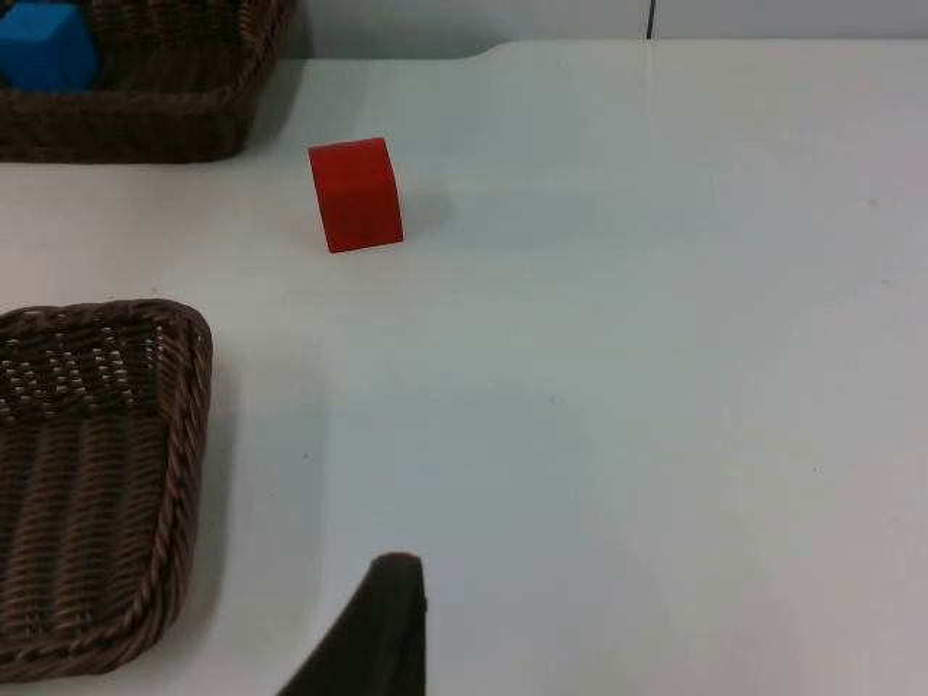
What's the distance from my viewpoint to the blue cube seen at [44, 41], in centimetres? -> 61.7 centimetres
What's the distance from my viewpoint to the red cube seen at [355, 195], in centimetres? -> 53.3 centimetres
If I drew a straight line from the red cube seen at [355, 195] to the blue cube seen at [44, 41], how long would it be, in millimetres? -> 270 millimetres
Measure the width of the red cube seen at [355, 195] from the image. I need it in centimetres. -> 4.8 centimetres
